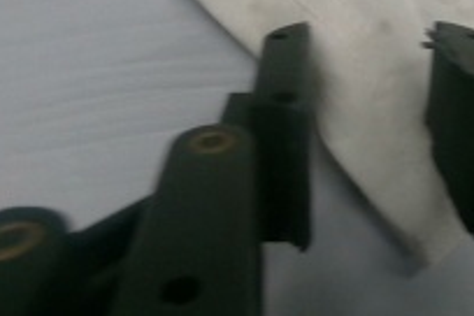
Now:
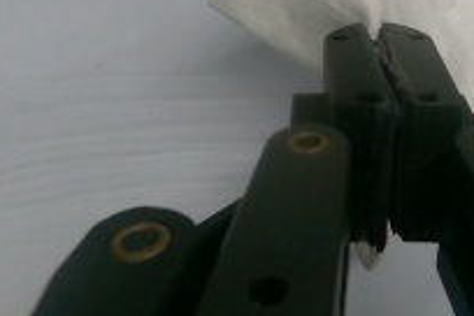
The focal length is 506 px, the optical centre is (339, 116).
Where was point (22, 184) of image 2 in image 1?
[72, 119]
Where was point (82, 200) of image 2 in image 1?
[141, 139]
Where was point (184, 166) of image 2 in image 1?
hidden
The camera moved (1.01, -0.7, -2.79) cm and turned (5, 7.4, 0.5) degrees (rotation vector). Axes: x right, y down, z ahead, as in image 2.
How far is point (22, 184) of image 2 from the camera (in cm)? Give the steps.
Match in image 1: (72, 119)
Lens distortion: small
With the camera's turn undone = (72, 119) rotated by (-5, -7.4, -0.5) degrees = (-20, 168)
Shift in x = -20 - 22 = -42 px
Pixels from centre = -20 - 339 = -359 px
Depth = (focal length * move right - pixels from centre * move ahead) / shift = (506 * 1.01 - (-359) * (-2.79)) / (-42) = (511.06 - 1001.61) / (-42) = -490.55 / (-42) = 11.7 cm
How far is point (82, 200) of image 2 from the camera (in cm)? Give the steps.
Match in image 1: (141, 139)
Lens distortion: small
With the camera's turn undone = (141, 139) rotated by (-5, -7.4, -0.5) degrees = (59, 189)
Shift in x = 59 - 82 = -23 px
Pixels from centre = 59 - 339 = -280 px
Depth = (focal length * move right - pixels from centre * move ahead) / shift = (506 * 1.01 - (-280) * (-2.79)) / (-23) = (511.06 - 781.2) / (-23) = -270.14 / (-23) = 11.7 cm
